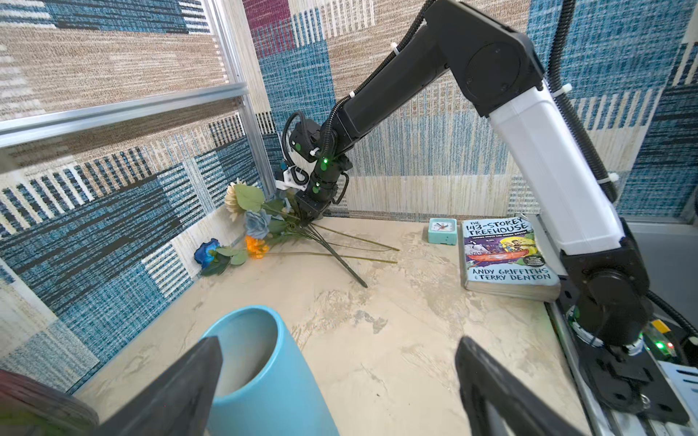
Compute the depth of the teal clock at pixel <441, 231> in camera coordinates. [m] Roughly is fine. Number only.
0.56
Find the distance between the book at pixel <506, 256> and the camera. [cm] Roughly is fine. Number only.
46
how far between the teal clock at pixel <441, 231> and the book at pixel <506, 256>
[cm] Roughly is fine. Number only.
13
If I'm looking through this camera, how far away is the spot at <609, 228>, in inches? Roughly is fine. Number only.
10
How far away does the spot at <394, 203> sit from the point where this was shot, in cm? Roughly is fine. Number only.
73
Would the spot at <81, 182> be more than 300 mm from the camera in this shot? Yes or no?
yes
